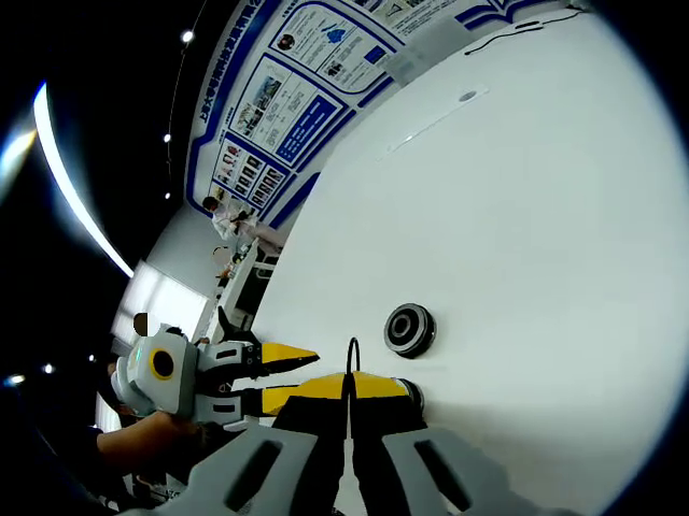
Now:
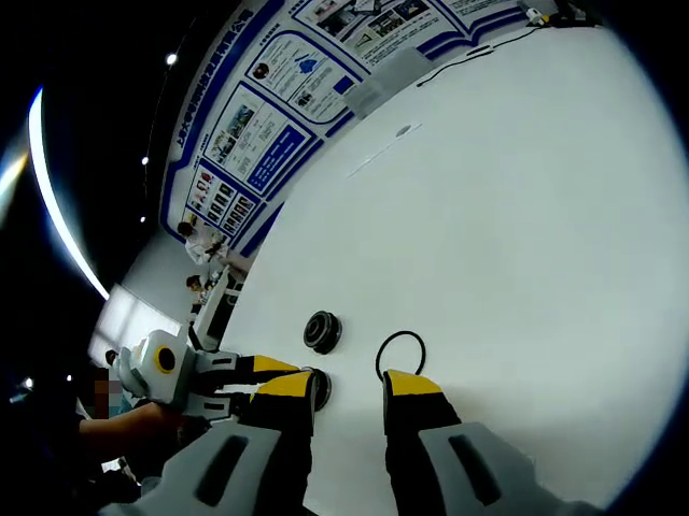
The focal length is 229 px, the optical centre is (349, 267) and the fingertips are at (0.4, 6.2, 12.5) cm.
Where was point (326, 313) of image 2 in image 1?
[417, 307]
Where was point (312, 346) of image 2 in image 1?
[401, 350]
